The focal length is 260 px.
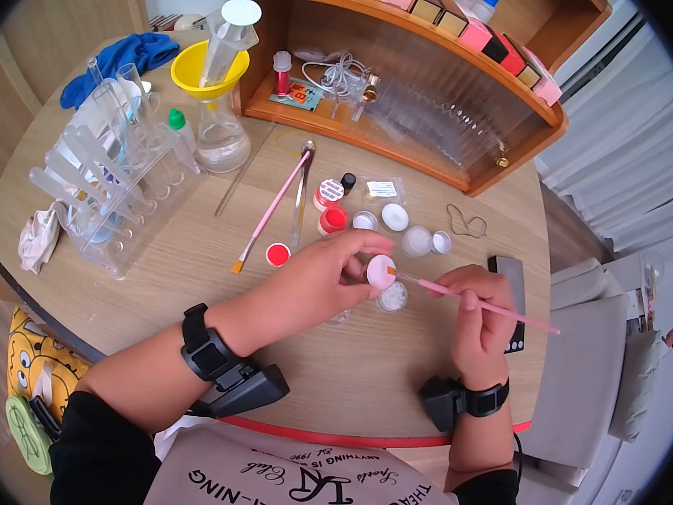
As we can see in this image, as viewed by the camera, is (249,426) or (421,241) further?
(421,241)

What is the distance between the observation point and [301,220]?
278 mm

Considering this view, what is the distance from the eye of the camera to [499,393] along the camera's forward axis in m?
0.195

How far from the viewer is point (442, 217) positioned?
0.326 m

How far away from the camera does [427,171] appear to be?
0.321 m

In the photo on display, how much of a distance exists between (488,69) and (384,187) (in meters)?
0.192

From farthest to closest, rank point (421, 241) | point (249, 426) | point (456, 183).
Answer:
point (456, 183) > point (421, 241) > point (249, 426)

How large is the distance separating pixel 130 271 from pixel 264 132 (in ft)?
0.762

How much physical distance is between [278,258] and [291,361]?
0.346 ft

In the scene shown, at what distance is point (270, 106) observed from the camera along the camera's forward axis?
29.5 centimetres

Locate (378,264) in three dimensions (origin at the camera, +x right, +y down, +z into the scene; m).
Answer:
(0.041, 0.012, 0.249)

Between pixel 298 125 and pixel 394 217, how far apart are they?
0.170 meters

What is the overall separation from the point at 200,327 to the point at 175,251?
11.0 centimetres

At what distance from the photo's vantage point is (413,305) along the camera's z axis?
0.283m

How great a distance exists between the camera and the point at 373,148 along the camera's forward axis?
12.22 inches

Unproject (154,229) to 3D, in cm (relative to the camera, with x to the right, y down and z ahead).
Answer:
(-19.8, -2.5, 23.2)

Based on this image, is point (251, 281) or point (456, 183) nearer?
point (251, 281)

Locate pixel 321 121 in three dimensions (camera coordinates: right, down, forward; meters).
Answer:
(-0.017, -0.169, 0.302)

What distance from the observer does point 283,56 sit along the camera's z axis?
238 mm

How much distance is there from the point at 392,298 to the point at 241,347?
0.160 meters

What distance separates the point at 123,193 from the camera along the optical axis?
16.1cm

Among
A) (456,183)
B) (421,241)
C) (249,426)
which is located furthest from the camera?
(456,183)
